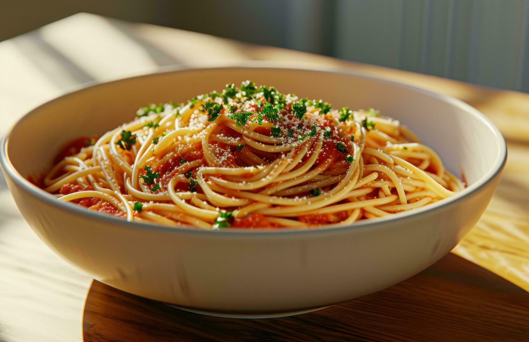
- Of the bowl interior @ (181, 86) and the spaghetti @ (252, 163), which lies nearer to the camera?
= spaghetti
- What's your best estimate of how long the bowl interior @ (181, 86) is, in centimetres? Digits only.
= 23.8
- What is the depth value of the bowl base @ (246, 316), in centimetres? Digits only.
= 33.0
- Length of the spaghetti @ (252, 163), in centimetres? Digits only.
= 17.6
